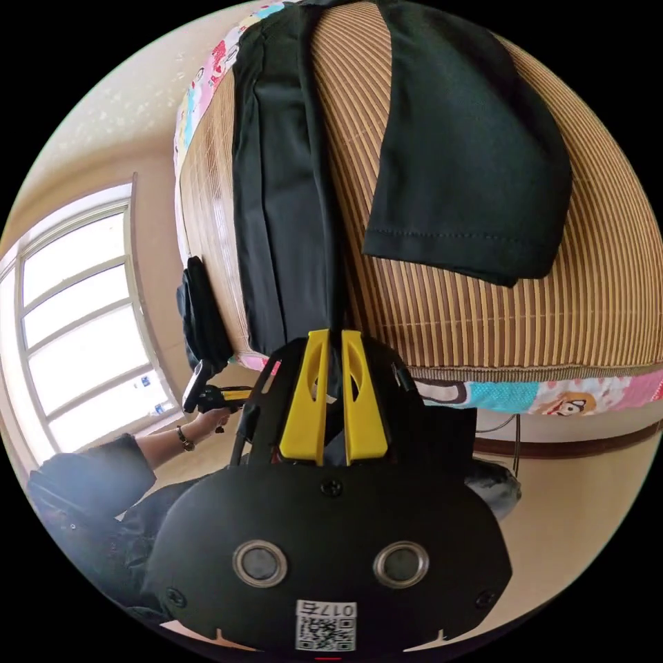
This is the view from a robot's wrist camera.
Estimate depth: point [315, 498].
4.1 centimeters
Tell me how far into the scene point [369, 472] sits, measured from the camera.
4.7 centimeters
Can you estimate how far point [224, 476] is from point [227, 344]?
61.8 centimeters
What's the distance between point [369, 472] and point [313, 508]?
1.9 centimeters
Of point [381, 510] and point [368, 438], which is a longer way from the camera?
point [368, 438]
